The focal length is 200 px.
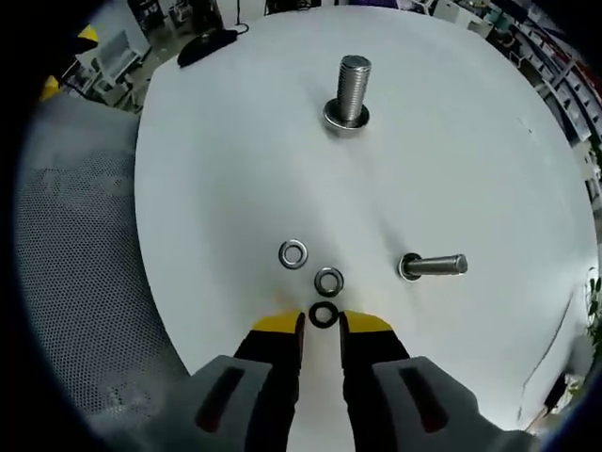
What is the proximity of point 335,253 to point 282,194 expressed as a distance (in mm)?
57

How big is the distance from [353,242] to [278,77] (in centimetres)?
19.0

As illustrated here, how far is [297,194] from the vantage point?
0.467ft

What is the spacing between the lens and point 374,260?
0.131 meters

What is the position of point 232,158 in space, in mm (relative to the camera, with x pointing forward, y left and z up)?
(151, 67, 57)

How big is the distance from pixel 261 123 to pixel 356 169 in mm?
94

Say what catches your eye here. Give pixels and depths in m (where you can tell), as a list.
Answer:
- grey mesh chair (75,235)
- smaller bolt (433,266): 0.090 m
- black washer (324,314): 0.125 m
- black mouse (205,40)
- tall threaded stud (350,87): 0.104 m
- white table (235,169): 0.149 m

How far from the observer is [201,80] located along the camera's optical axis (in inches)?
7.22

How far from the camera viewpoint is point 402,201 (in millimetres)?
139

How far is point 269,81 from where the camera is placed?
6.76 inches

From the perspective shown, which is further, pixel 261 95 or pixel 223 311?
pixel 261 95

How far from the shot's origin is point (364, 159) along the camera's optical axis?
0.481ft

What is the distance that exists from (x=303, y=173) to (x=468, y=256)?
0.153 m

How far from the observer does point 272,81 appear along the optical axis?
17.1 cm

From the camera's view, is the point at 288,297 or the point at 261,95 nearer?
the point at 288,297

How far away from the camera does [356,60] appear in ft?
0.292

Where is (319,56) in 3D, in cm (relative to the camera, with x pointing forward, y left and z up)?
(18.1, -0.8, 21.3)
